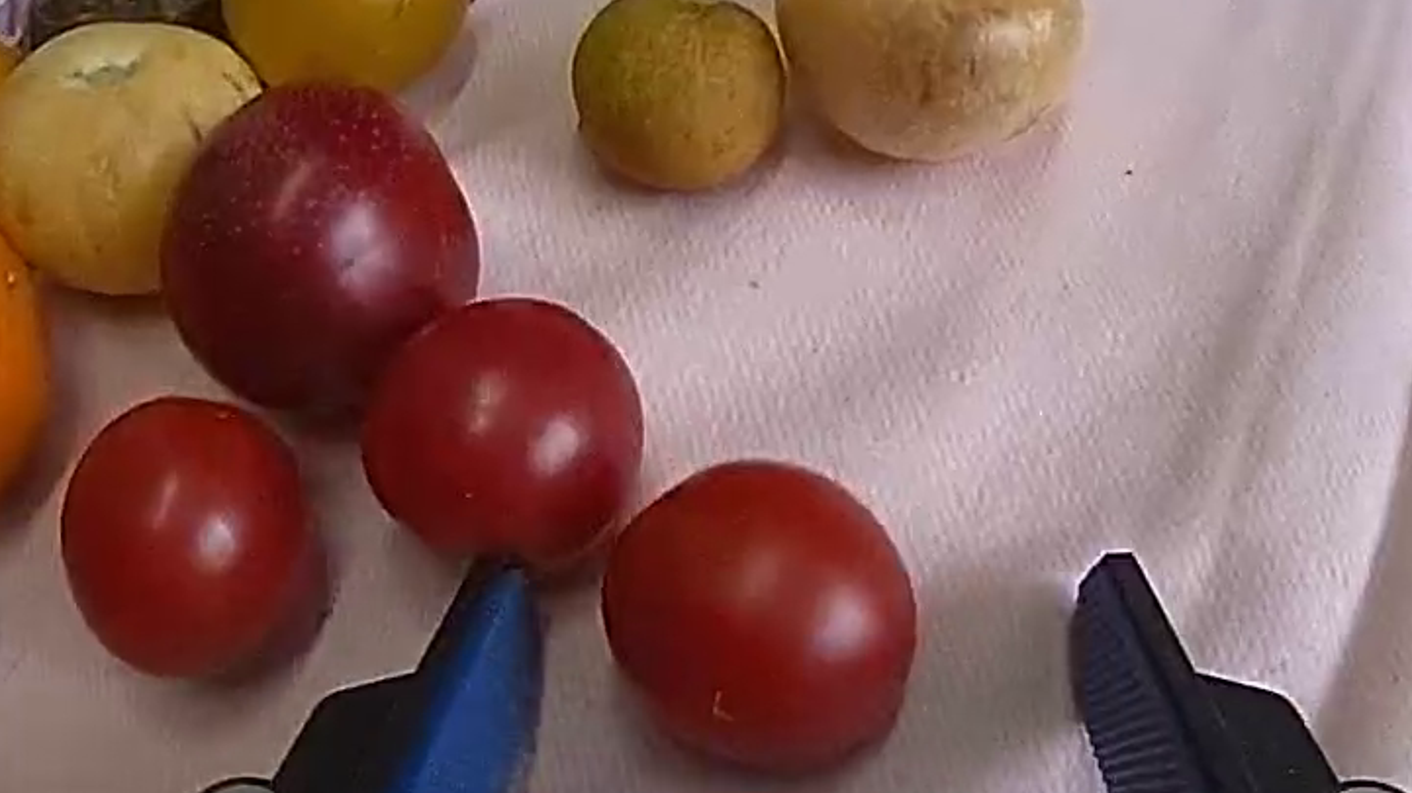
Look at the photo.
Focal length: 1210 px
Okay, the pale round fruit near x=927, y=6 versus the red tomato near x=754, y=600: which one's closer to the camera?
the red tomato
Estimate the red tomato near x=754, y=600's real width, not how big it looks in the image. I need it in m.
0.028 m
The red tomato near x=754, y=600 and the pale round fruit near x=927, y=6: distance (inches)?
3.0 in
